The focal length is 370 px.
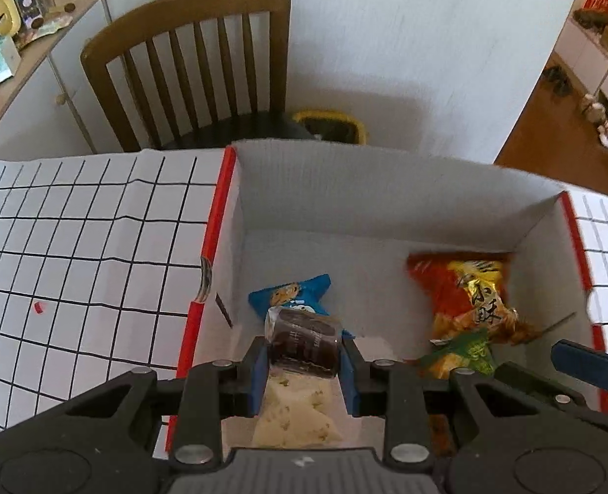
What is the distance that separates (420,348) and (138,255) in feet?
0.892

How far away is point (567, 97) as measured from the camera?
1.851m

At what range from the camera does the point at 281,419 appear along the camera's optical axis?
225mm

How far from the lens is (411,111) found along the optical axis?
3.640 feet

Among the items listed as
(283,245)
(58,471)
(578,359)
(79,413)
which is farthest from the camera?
(283,245)

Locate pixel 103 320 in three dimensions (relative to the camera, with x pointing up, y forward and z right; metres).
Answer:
(-0.066, 0.296, -0.183)

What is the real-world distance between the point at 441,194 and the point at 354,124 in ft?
2.885

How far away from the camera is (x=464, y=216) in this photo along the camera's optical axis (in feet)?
0.989

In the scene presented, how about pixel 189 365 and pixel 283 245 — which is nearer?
pixel 189 365

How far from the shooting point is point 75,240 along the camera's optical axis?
0.335 meters

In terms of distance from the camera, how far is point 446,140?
1.217 metres

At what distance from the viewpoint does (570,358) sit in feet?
0.524

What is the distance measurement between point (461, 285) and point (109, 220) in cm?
34.2

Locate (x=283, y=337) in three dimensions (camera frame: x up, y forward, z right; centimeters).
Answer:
(-3.4, 13.6, -0.8)

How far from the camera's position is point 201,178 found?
1.233 feet

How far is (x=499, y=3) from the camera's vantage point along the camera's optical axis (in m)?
0.730

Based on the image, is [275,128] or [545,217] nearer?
[545,217]

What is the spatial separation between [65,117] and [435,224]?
0.755 m

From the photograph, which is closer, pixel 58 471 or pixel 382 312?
pixel 58 471

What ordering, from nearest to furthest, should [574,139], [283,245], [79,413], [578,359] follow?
[79,413], [578,359], [283,245], [574,139]

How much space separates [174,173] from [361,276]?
0.744 ft

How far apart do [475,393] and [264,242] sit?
270 mm

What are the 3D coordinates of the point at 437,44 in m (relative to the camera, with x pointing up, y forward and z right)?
(0.576, 0.883, 0.378)
